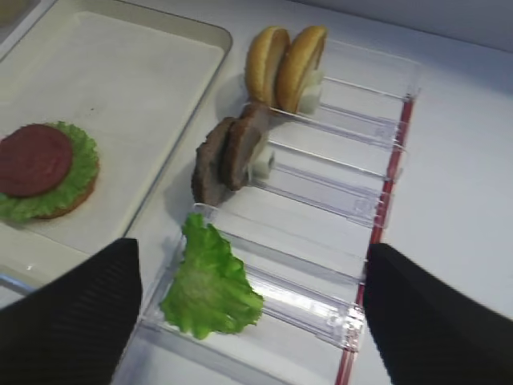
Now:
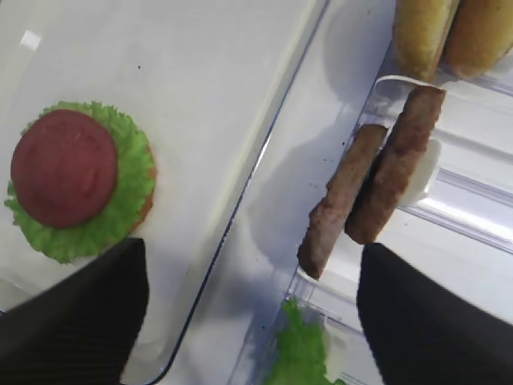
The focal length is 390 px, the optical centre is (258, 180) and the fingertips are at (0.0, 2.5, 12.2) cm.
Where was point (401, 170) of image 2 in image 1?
[241, 125]
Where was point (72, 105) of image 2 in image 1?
[43, 123]
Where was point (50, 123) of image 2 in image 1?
[25, 132]
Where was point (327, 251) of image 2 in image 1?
[205, 169]
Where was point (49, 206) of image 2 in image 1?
[17, 183]
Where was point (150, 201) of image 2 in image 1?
[92, 187]
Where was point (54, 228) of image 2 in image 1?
[17, 199]
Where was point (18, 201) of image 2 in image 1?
out of view
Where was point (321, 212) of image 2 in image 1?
[202, 146]
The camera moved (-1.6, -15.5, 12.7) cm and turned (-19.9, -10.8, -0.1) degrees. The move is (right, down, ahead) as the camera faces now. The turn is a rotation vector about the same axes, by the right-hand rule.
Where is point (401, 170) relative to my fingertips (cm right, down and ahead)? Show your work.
Same point in image 1: (241, 125)
Lens distortion: small
Without the rotation = (241, 125) rotated by (19.9, 10.8, 0.1) degrees = (318, -29)
Disparity in y = -29 - 170 = -199 px
Pixels from centre = -29 - 180 = -209 px
Depth = (focal length * move down - pixels from centre * move ahead) / disparity = (390 * (-15.5) - (-209) * 12.7) / (-199) = (-6045 - (-2654.3)) / (-199) = -3390.7 / (-199) = 17.0 cm
Right of the camera = (x - centre x) * depth / focal length = (401 - 258) * 17.0 / 390 = 6.2 cm
Down from the camera = (y - centre y) * depth / focal length = (170 - 180) * 17.0 / 390 = -0.4 cm
Offset = (right, down, depth) - fingertips = (6.2, -0.4, 17.0) - (0.0, 2.5, 12.2) = (6.2, -2.9, 4.8) cm
Between the fingers? no
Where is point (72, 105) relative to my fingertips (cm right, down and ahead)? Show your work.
Same point in image 1: (43, 123)
Lens distortion: small
Without the rotation = (43, 123) rotated by (19.9, 10.8, 0.1) degrees = (113, -18)
Disparity in y = -18 - 105 = -123 px
Pixels from centre = -18 - 180 = -198 px
Depth = (focal length * move down - pixels from centre * move ahead) / disparity = (390 * (-15.5) - (-198) * 12.7) / (-123) = (-6045 - (-2514.6)) / (-123) = -3530.4 / (-123) = 28.7 cm
Right of the camera = (x - centre x) * depth / focal length = (72 - 258) * 28.7 / 390 = -13.7 cm
Down from the camera = (y - centre y) * depth / focal length = (105 - 180) * 28.7 / 390 = -5.5 cm
Offset = (right, down, depth) - fingertips = (-13.7, -5.5, 28.7) - (0.0, 2.5, 12.2) = (-13.7, -8.0, 16.5) cm
Between the fingers? no
